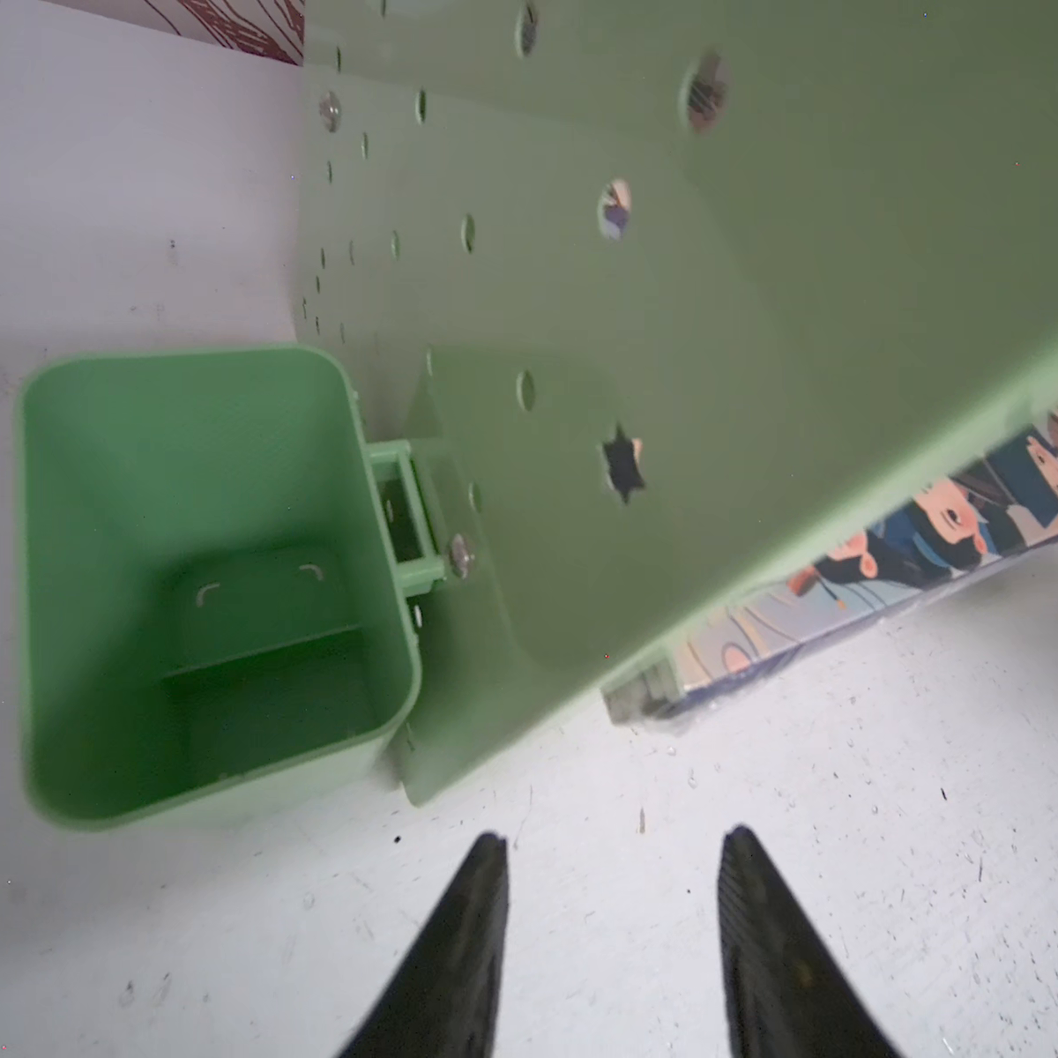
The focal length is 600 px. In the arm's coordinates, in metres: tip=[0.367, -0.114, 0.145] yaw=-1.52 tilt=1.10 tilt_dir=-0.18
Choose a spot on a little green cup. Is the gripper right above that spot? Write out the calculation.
Little green cup: pixel (208, 588)
Going straight down, the gripper lands at: (440, 902)
Offset right in the picture ≈ -0.092 m
Offset up in the picture ≈ 0.083 m
Picture right, in the arm's axes = (cos(yaw), sin(yaw)) = (cos(-1.52), sin(-1.52)) = (0.051, -0.999)
Picture up, in the arm's axes = (-sin(yaw), cos(yaw)) = (0.999, 0.051)
Move = offset right × picture right + offset up × picture up = -0.092 × (0.051, -0.999) + 0.083 × (0.999, 0.051) = (0.078, 0.096) m
Target = tip + move = (0.367, -0.114) + (0.078, 0.096) = (0.445, -0.018) m
Distance to move = √(0.078² + 0.096²) = 0.124 m
Lined up (within 0.02 m)? 0.124 ≥ 0.02, so no
